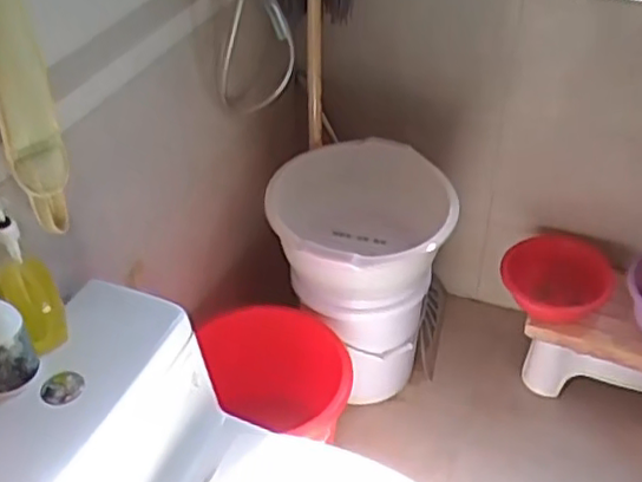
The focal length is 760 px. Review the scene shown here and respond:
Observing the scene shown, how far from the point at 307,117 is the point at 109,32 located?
551 mm

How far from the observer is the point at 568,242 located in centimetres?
194.2

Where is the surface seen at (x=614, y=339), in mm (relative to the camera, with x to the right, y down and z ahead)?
(676, 227, 1750)

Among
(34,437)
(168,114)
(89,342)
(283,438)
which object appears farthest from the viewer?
(168,114)

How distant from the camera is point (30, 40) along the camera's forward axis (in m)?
0.932

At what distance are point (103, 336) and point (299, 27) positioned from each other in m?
0.871

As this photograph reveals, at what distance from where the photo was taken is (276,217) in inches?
63.52

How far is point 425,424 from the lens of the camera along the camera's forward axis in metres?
1.873

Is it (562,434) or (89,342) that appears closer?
(89,342)

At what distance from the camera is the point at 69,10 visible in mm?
1401

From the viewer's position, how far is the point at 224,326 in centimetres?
167.3

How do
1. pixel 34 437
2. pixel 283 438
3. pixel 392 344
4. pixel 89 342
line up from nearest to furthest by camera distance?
1. pixel 34 437
2. pixel 89 342
3. pixel 283 438
4. pixel 392 344

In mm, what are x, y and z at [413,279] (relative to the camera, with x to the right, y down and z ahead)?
(201, 83, 1647)

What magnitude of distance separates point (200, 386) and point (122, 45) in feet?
2.239

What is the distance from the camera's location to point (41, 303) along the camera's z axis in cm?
108.5

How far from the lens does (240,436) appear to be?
129.3cm

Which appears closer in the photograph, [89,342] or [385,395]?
[89,342]

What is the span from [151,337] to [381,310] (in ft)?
2.038

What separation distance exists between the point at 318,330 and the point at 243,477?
441 millimetres

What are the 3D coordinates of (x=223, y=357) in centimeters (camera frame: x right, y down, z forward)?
(-22.3, 26.7, 174.2)

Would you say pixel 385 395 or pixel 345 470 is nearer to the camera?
pixel 345 470

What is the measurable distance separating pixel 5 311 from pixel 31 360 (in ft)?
0.271

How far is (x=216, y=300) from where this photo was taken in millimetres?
1874
